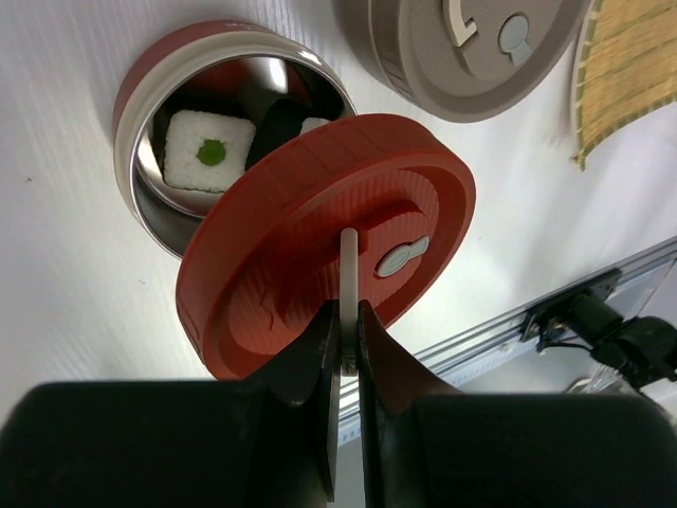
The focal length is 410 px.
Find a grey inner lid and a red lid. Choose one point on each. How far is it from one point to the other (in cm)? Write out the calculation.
Grey inner lid: pixel (463, 58), depth ≈ 19.7 cm
Red lid: pixel (370, 174), depth ≈ 11.0 cm
Offset across the image ≈ 8.8 cm
Depth offset = 19.7 - 11.0 = 8.7 cm
Straight-line distance = √(offset across the image² + depth offset²) = √(8.8² + 8.7²) = 12.4 cm
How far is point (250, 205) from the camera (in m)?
0.107
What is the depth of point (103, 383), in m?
0.035
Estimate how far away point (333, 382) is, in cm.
7.7
